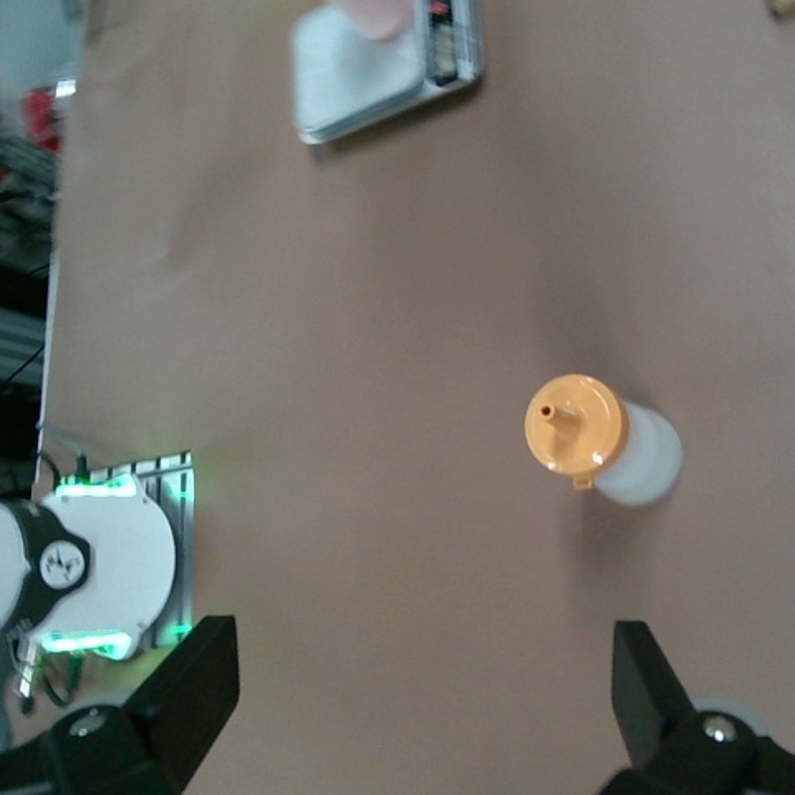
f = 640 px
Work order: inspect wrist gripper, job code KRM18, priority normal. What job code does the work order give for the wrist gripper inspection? The job code is KRM18.
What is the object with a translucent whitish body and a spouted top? A small bottle
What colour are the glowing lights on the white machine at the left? Green
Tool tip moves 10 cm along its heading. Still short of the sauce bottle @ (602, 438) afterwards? yes
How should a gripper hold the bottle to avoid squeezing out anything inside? Gently, keeping it upright
